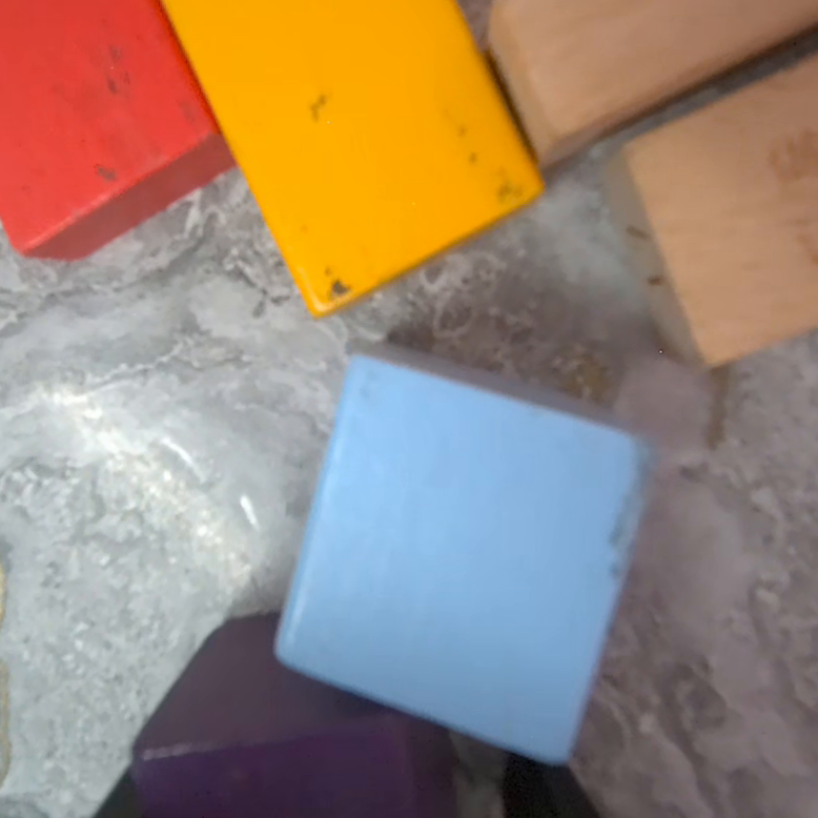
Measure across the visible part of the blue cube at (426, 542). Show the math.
Actual span ≈ 2.9 cm
Edge pixels: (312, 509), (616, 597)
Span in pixels = sqrt((616 - 312)^2 + (597 - 509)^2) = 316 px
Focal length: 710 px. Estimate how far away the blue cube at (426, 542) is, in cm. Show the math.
Distance = focal length * actual span / span in pixels = 710 * 2.9 / 316 = 6.5 cm
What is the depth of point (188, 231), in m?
0.099
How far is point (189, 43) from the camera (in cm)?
8.2
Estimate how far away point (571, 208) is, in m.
0.091
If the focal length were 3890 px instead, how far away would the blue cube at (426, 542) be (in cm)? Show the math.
Distance = focal length * actual span / span in pixels = 3890 * 2.9 / 316 = 35.7 cm
